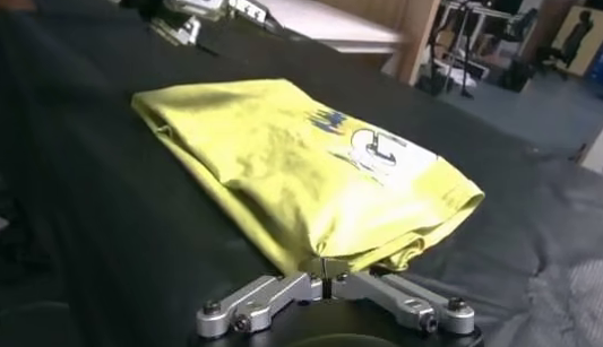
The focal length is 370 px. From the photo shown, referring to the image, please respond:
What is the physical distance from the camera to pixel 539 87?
502.9cm

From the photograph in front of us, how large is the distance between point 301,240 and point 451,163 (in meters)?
0.277

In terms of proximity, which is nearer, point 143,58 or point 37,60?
point 37,60

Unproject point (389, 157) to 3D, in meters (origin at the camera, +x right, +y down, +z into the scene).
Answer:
(0.080, -0.014, 0.340)

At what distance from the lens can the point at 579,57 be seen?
548.1 cm

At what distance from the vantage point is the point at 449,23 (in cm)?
464.4

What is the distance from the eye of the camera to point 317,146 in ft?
1.068

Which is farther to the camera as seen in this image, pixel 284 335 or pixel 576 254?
pixel 576 254

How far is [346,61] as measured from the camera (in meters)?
0.764

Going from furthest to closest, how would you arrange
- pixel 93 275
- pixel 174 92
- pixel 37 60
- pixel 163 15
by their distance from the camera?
pixel 37 60 > pixel 174 92 > pixel 163 15 > pixel 93 275

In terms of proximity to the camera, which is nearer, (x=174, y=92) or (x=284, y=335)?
(x=284, y=335)

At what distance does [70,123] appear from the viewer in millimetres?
343

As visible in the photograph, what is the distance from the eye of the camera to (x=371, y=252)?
0.254 meters

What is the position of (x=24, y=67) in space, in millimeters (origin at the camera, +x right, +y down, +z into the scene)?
(-316, -121, 424)

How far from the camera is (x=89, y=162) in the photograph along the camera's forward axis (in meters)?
0.299

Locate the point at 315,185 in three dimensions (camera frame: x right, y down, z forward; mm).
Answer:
(10, 9, 275)

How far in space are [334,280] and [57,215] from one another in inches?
7.95

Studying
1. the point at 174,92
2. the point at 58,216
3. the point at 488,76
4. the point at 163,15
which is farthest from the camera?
the point at 488,76

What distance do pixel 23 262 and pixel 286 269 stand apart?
133.3 centimetres

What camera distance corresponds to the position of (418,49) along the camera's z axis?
1.212 m

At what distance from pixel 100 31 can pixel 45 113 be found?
13.03 inches

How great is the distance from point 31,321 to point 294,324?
4.011ft

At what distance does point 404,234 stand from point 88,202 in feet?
0.747
